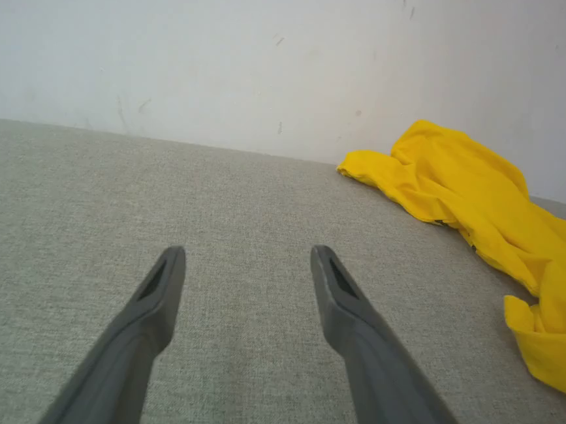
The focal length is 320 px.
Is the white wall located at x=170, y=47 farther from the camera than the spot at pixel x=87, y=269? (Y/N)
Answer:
Y
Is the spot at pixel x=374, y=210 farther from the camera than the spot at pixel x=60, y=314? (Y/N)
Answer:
Y
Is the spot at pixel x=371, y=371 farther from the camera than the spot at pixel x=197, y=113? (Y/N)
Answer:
N
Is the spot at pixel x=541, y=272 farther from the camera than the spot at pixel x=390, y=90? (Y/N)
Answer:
N
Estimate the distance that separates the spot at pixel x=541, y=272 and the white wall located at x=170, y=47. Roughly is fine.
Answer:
Roughly 51 centimeters.
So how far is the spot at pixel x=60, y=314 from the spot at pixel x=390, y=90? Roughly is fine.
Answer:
Around 54 centimeters, point to point.
